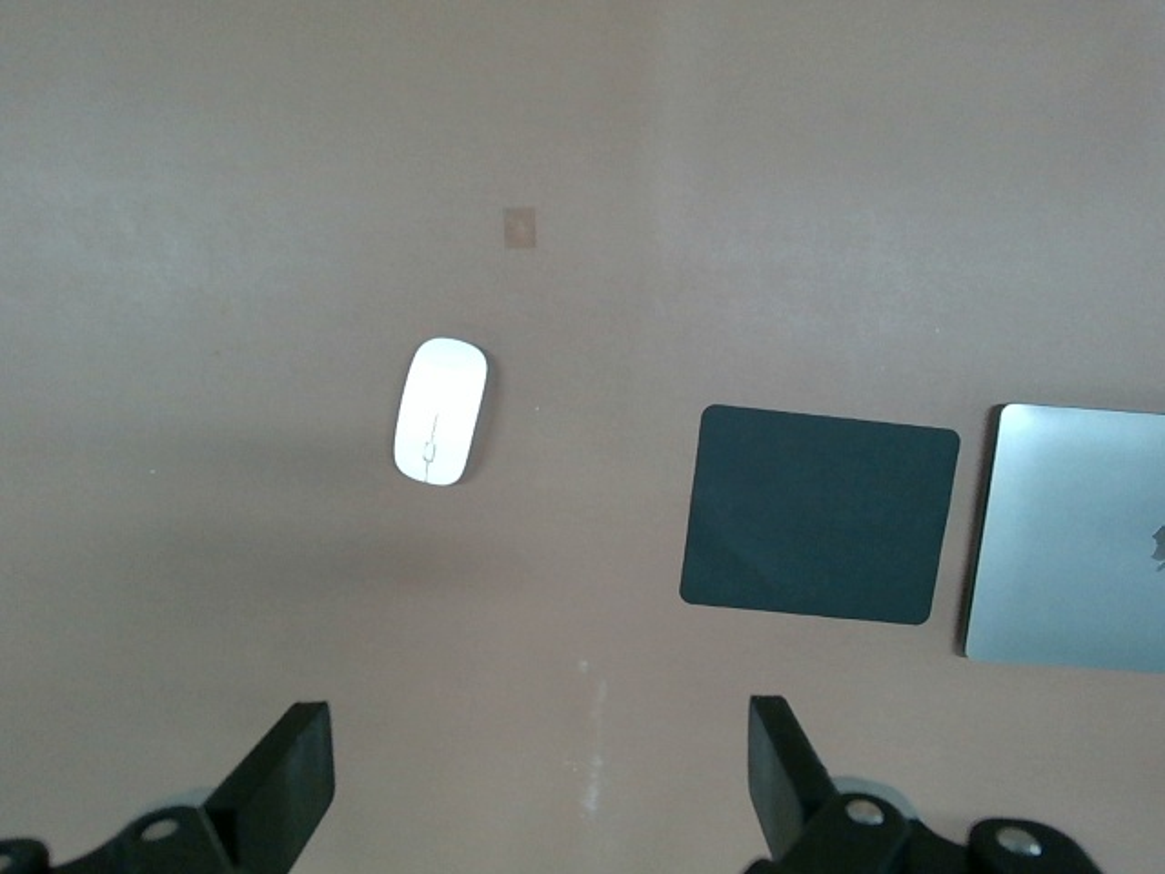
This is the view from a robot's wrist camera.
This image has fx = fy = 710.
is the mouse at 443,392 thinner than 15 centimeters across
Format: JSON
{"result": true}

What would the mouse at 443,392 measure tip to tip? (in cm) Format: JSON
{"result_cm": 11.2}

